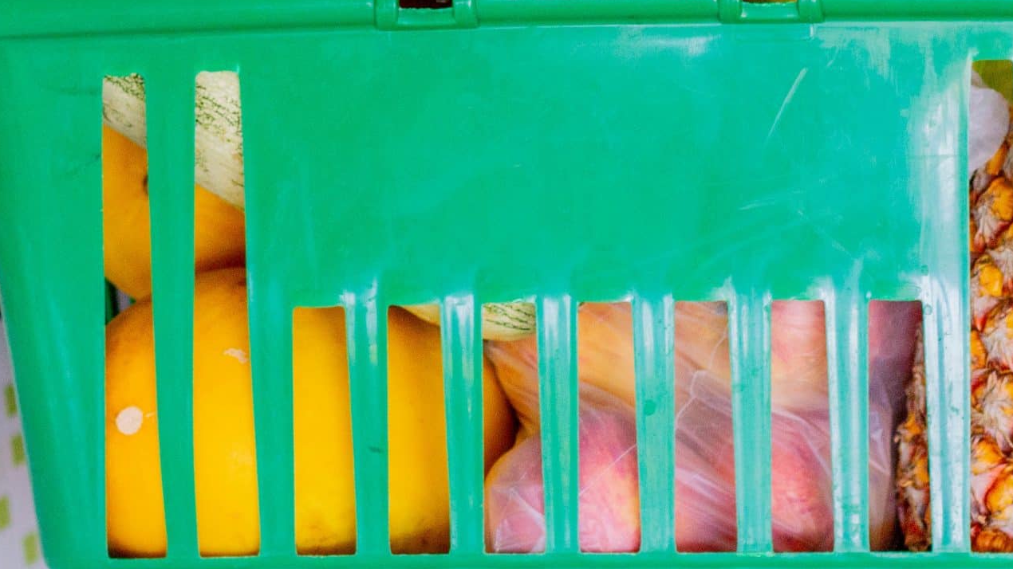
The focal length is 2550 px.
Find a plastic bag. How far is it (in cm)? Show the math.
Location: (703, 429)
Edge pixels: (495, 465), (904, 396)
Size in the image = sqrt((904 - 495)^2 + (465 - 396)^2) = 415 px
Real size ≈ 12.7 cm
Distance from the camera = focal length * real size / size in the image = 2550 * 12.7 / 415 = 78.0 cm
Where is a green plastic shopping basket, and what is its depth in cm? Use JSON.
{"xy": [648, 209], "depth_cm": 74.7}
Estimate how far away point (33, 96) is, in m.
0.77
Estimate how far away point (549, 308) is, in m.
0.75
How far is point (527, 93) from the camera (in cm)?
74.2
